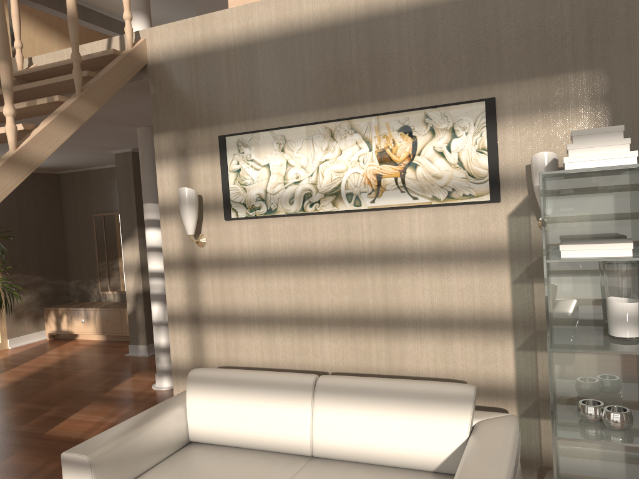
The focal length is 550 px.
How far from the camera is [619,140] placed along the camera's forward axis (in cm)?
191

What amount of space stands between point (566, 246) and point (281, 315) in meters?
1.63

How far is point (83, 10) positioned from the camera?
8.81 metres

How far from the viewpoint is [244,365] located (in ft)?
10.6

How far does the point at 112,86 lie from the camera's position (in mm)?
3101

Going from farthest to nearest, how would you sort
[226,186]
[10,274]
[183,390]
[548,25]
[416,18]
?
[10,274]
[183,390]
[226,186]
[416,18]
[548,25]

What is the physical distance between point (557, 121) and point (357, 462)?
1.77 metres

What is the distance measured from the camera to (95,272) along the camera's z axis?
26.6 feet

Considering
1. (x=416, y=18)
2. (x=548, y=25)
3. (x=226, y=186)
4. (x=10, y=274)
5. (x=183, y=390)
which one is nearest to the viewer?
(x=548, y=25)

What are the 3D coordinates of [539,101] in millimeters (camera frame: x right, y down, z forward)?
(1002, -627, 2522)

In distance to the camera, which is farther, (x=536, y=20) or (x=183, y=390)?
(x=183, y=390)

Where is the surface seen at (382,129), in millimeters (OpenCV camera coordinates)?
(321, -558, 2806)

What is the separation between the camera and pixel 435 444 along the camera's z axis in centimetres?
231

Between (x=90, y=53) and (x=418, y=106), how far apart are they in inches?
77.7

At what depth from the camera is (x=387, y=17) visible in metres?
2.77

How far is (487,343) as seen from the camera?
8.80 feet

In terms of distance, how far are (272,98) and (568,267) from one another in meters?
1.75

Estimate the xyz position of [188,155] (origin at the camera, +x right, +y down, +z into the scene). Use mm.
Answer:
(-781, -501, 3304)

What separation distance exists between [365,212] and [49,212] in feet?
21.8

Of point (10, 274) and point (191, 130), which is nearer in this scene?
point (191, 130)

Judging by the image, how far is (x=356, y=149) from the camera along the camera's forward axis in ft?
9.41

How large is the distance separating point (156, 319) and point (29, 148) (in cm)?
275

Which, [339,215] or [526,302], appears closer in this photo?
[526,302]
